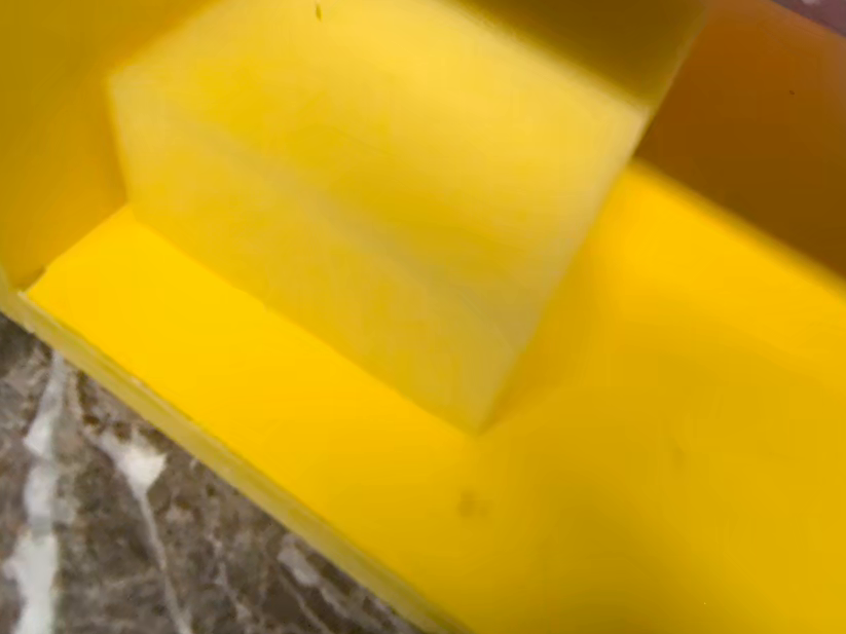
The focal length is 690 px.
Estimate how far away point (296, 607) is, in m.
0.11
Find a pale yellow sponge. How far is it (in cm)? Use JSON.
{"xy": [382, 127], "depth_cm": 10.5}
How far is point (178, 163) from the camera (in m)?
0.10
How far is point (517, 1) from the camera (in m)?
0.13
